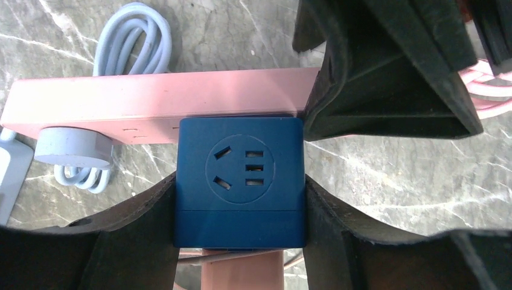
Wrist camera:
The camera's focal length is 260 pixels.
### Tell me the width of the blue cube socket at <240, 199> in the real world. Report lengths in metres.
0.056

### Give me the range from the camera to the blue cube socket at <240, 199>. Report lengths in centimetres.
11.2

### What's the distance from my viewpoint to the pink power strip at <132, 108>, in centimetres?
12.9

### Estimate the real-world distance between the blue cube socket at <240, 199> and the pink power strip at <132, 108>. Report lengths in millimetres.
71

